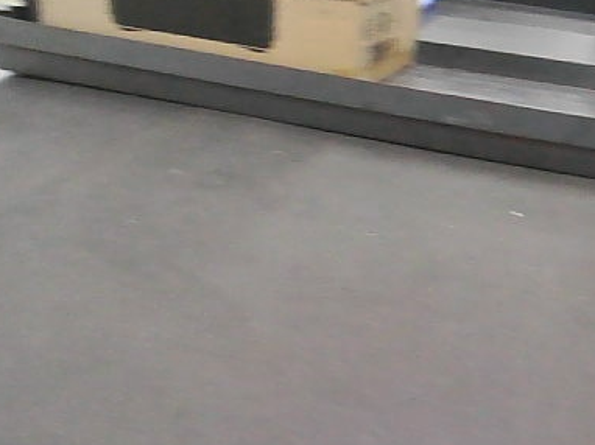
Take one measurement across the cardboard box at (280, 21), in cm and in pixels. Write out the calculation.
Physical size ≈ 51.8 cm
Edge pixels: (42, 21), (418, 21)
Apparent size = 418 − 42 = 376 px
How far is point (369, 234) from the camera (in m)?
0.831
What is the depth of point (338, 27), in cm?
96.6
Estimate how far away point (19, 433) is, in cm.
57.9
